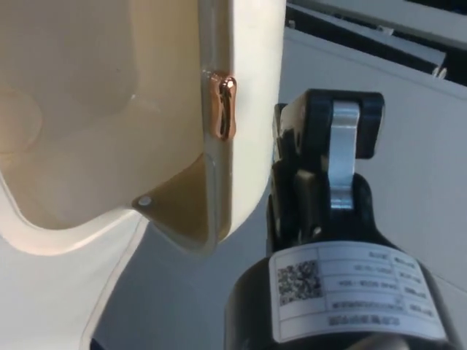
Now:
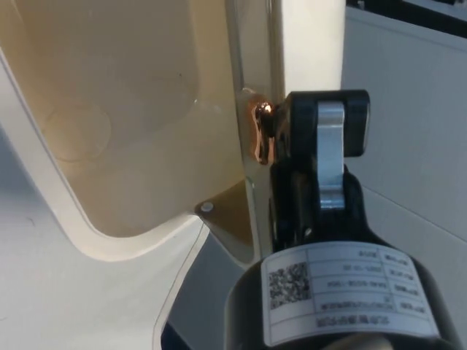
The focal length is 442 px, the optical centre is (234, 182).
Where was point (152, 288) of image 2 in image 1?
[81, 293]
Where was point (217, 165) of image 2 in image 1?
[156, 161]
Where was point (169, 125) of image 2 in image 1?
[105, 120]
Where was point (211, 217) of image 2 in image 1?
[150, 211]
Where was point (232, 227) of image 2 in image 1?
[171, 220]
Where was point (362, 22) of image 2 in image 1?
[293, 39]
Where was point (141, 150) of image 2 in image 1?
[75, 144]
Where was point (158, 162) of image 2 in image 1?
[93, 157]
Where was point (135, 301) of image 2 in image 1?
[62, 307]
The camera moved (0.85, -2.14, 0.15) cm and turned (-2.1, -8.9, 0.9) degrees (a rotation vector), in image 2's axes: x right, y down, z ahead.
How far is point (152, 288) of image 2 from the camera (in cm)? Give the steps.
Same point in image 1: (81, 293)
Lens distortion: small
Corrected for the turn = (81, 293) rotated by (2.1, 8.9, -0.9) degrees = (157, 274)
Shift in y = 274 - 288 = -14 px
Pixels from centre = 274 - 182 = 92 px
Depth = (focal length × move down - pixels from centre × move ahead) / shift = (442 × (-2.14) - 92 × 0.15) / (-14) = (-945.88 - 13.8) / (-14) = -959.68 / (-14) = 68.5 cm
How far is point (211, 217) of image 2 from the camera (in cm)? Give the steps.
Same point in image 1: (150, 211)
Lens distortion: small
Corrected for the turn = (150, 211) rotated by (2.1, 8.9, -0.9) degrees = (220, 195)
Shift in y = 195 - 217 = -22 px
Pixels from centre = 195 - 182 = 13 px
Depth = (focal length × move down - pixels from centre × move ahead) / shift = (442 × (-2.14) - 13 × 0.15) / (-22) = (-945.88 - 1.95) / (-22) = -947.83 / (-22) = 43.1 cm
